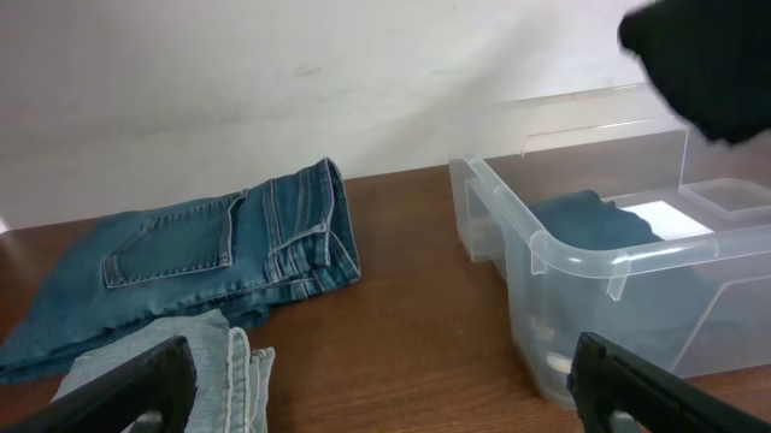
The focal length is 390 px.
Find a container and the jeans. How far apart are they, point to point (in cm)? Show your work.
Container: pixel (670, 295), depth ≈ 20.2 cm
Jeans: pixel (242, 251), depth ≈ 41.0 cm
Offset across the image ≈ 30.0 cm
Depth offset = 41.0 - 20.2 = 20.8 cm
Distance = sqrt(offset across the image^2 + depth offset^2) = sqrt(30.0^2 + 20.8^2) = 36.5 cm
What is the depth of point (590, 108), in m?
0.411
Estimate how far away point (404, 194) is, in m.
0.569
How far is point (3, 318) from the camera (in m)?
0.421
